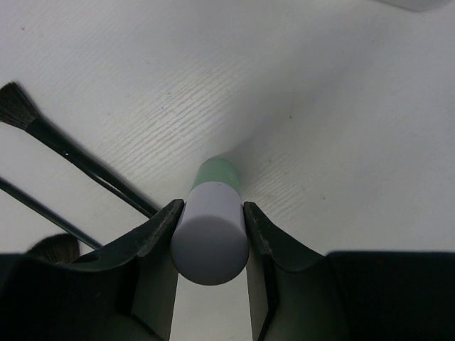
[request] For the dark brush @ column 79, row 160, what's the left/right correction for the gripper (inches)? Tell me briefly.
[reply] Maybe 4.1 inches left.
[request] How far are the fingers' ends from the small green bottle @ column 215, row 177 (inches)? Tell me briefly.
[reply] The small green bottle @ column 215, row 177 is 0.6 inches away.
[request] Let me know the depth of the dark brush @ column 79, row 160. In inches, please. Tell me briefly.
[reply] That's 8.1 inches.
